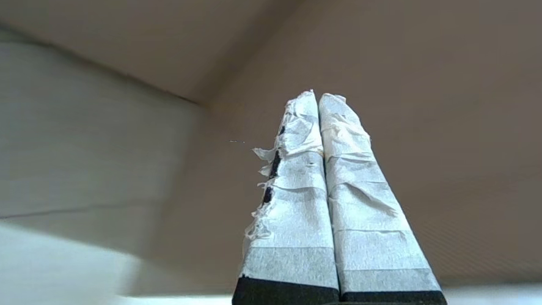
**Question:** Can you estimate how far the point at (139, 11) is from the point at (41, 69)?
Options: 17.0 cm | 74.7 cm | 45.6 cm | 27.9 cm
**Answer:** 27.9 cm

**Question:** Can you estimate how far the point at (11, 120) is from the point at (260, 10)?
Options: 27.9 cm | 49.0 cm | 9.1 cm | 15.9 cm
**Answer:** 49.0 cm

**Question:** Can you estimate how far the point at (63, 229) is from the point at (52, 189)?
Options: 19.2 cm | 7.4 cm | 11.9 cm
**Answer:** 7.4 cm

**Question:** The point at (260, 10) or the point at (41, 69), which one's closer?
Options: the point at (260, 10) | the point at (41, 69)
**Answer:** the point at (260, 10)

**Question:** Find the distance between the point at (139, 11) and the camera.
Options: 107.1 cm | 21.3 cm | 62.5 cm | 36.5 cm
**Answer:** 62.5 cm

**Question:** depth from camera for the point at (63, 229)
Options: 71.1 cm | 33.3 cm
**Answer:** 71.1 cm

**Question:** Tell me how far into the scene the point at (11, 120) sits, measured from the camera.
Options: 126.3 cm | 71.4 cm
**Answer:** 71.4 cm

**Question:** Where along the depth axis is the point at (52, 189), counting from the camera?
Options: 344.2 cm | 157.4 cm | 752.7 cm | 72.0 cm
**Answer:** 72.0 cm

